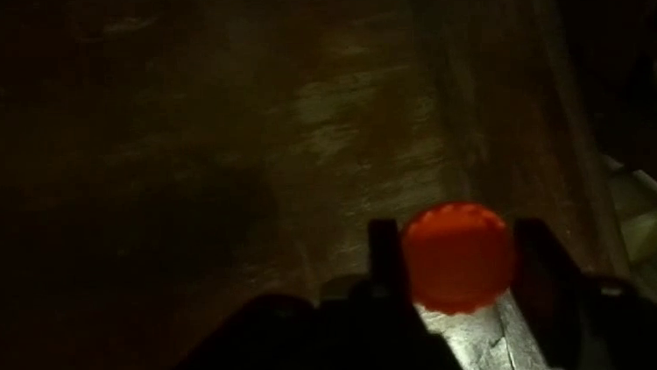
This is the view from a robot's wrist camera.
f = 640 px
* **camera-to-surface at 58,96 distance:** 257 millimetres.
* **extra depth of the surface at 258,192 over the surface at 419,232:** 102 millimetres.
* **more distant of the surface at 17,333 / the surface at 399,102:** The surface at 399,102.
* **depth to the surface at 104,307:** 244 millimetres.
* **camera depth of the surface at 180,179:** 262 millimetres.
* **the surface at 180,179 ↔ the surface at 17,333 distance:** 81 millimetres.
